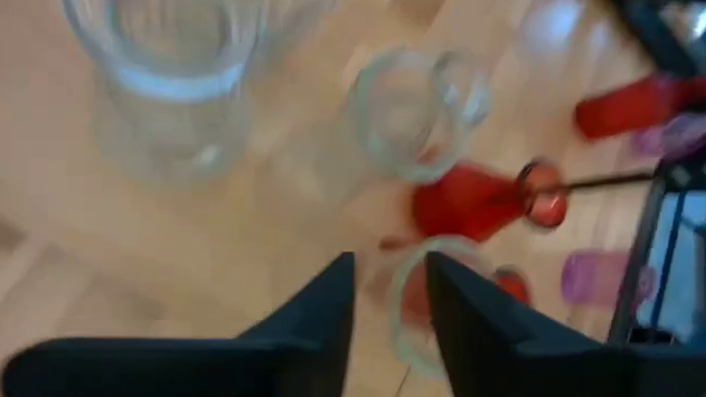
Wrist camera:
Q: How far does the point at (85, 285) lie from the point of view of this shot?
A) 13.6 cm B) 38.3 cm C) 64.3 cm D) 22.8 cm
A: D
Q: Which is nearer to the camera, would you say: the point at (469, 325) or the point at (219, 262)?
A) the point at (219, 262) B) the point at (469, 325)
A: B
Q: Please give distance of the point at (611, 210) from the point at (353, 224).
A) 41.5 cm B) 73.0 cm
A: A
